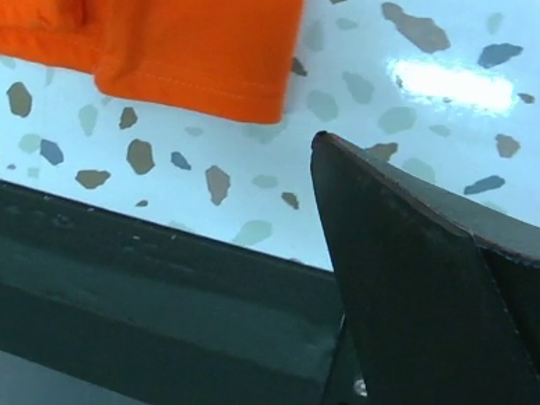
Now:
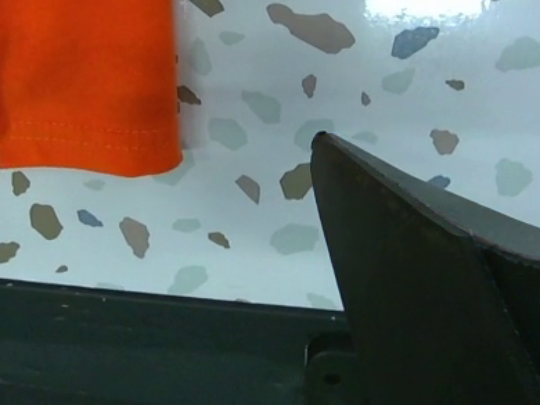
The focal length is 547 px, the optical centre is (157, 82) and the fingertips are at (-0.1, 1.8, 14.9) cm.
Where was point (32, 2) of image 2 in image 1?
out of view
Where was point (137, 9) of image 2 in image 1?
out of view
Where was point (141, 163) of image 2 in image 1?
[244, 116]
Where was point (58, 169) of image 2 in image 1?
[171, 108]
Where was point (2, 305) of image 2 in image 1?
[78, 227]
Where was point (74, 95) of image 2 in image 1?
[203, 47]
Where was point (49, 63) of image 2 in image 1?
[190, 16]
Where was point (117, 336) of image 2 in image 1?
[175, 274]
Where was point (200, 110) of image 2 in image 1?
[304, 81]
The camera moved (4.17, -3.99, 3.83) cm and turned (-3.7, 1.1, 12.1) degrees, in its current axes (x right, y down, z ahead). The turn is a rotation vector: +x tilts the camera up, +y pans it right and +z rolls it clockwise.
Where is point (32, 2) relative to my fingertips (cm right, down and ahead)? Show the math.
In image 1: out of view, so can't triangulate
Estimated depth: about 19.5 cm
Right of the camera = (x - centre x) * depth / focal length = (32 - 157) * 19.5 / 547 = -4.5 cm
Down from the camera = (y - centre y) * depth / focal length = (2 - 82) * 19.5 / 547 = -2.9 cm
From the fingertips = (right, down, depth) - fingertips = (-4.5, -2.9, 19.5) - (-0.1, 1.8, 14.9) = (-4.4, -4.7, 4.6) cm
Would closing now pinch that exact spot? no
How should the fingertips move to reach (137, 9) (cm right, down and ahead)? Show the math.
In image 1: out of view, so can't triangulate
Estimated depth: about 19.0 cm
Right of the camera = (x - centre x) * depth / focal length = (137 - 157) * 19.0 / 547 = -0.7 cm
Down from the camera = (y - centre y) * depth / focal length = (9 - 82) * 19.0 / 547 = -2.5 cm
From the fingertips = (right, down, depth) - fingertips = (-0.7, -2.5, 19.0) - (-0.1, 1.8, 14.9) = (-0.6, -4.3, 4.1) cm
Would closing now pinch that exact spot? no
